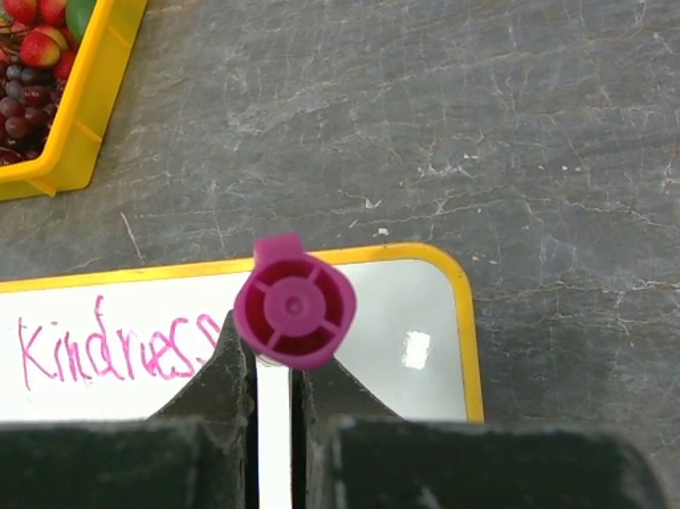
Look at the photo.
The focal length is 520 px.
**Question:** What does the magenta end cap measure across? Answer in a sentence.
**Answer:** For the magenta end cap, the width is 17 millimeters.

**Question:** Please tell me whether the whiteboard at (x=105, y=346) or the magenta end cap is farther from the camera. Answer in a sentence.
**Answer:** Of the whiteboard at (x=105, y=346) and the magenta end cap, the camera is farther from the whiteboard.

**Question:** Measure the straight-line distance from the whiteboard at (x=105, y=346) to the magenta end cap at (x=296, y=301). Answer in a sentence.
**Answer:** The distance from the whiteboard at (x=105, y=346) to the magenta end cap at (x=296, y=301) is 195 millimeters.

